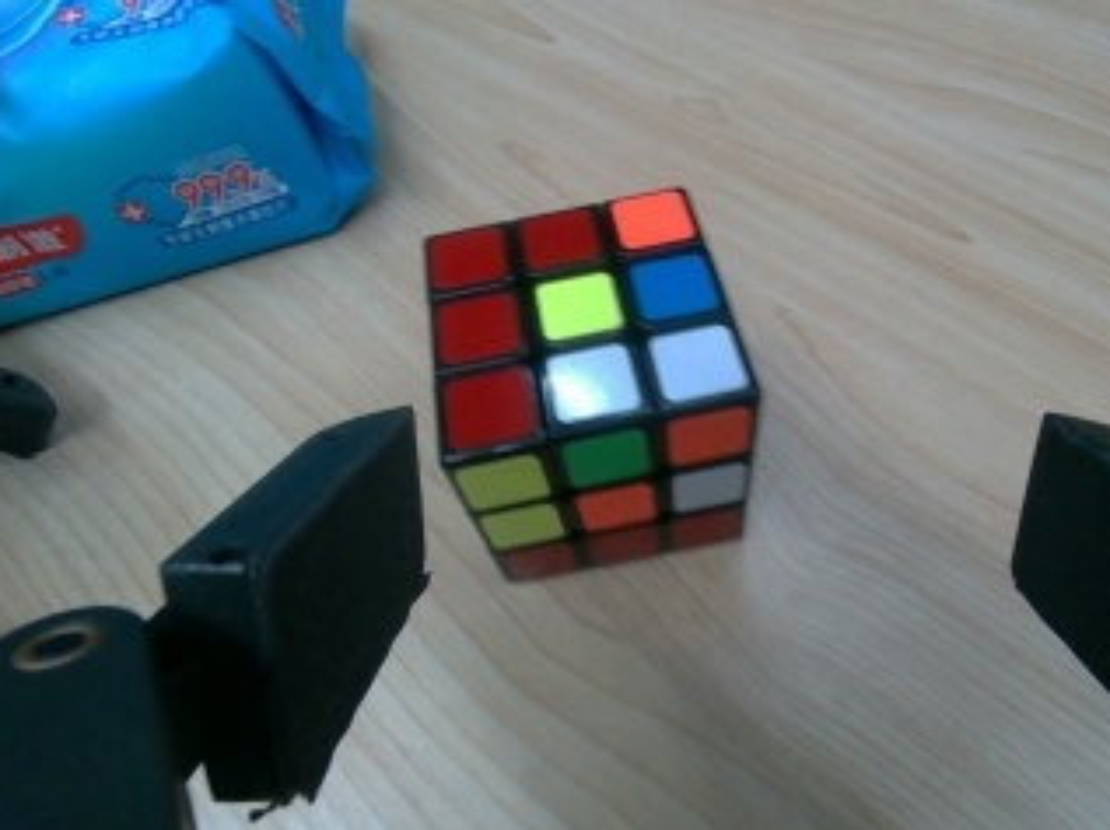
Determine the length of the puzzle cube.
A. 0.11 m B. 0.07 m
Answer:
B
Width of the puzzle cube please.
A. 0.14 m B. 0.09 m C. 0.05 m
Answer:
C
